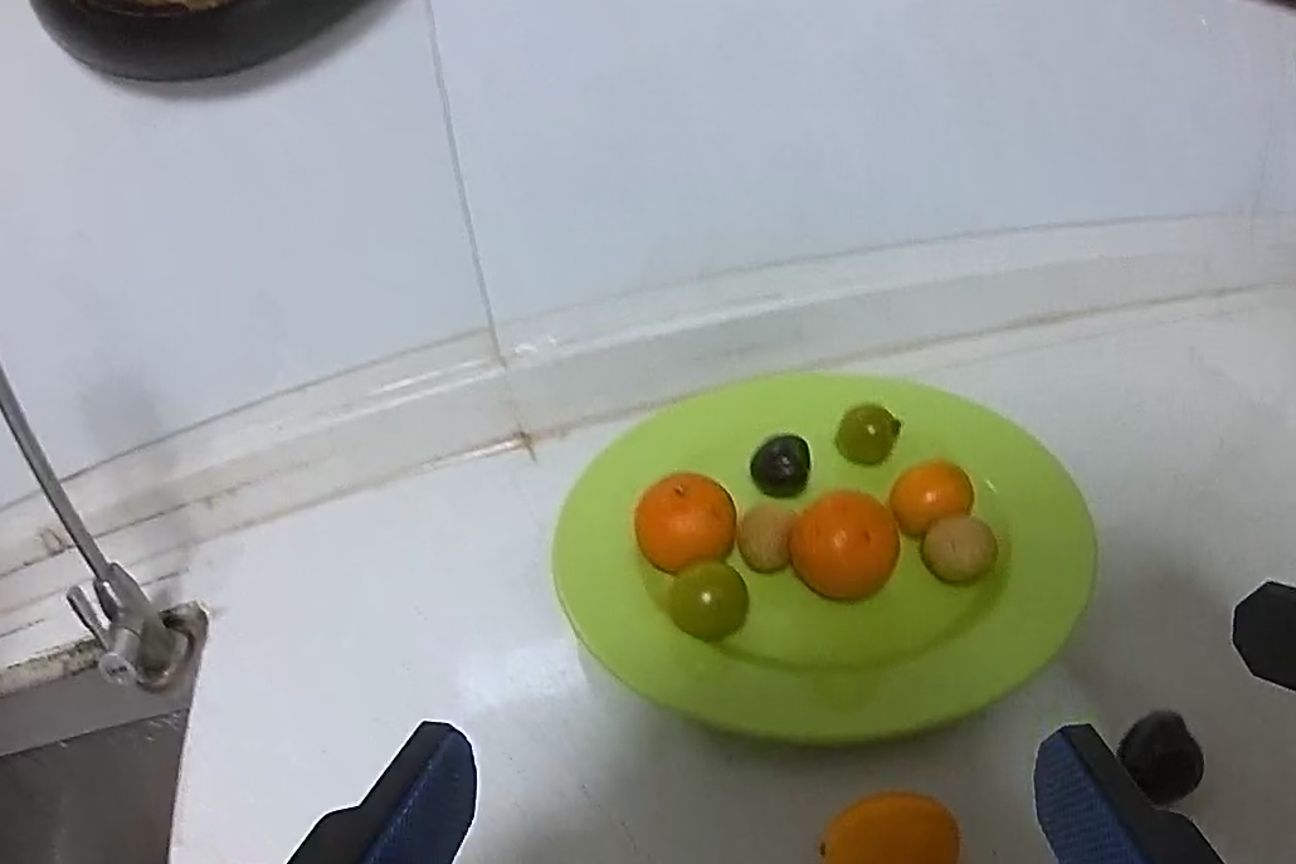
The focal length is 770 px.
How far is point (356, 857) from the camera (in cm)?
7.4
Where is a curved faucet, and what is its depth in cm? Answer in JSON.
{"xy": [137, 647], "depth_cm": 27.1}
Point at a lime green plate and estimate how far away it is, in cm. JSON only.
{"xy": [815, 669], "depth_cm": 26.4}
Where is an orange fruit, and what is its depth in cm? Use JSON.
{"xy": [843, 538], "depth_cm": 27.2}
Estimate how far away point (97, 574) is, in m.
0.262
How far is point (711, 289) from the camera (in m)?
0.403
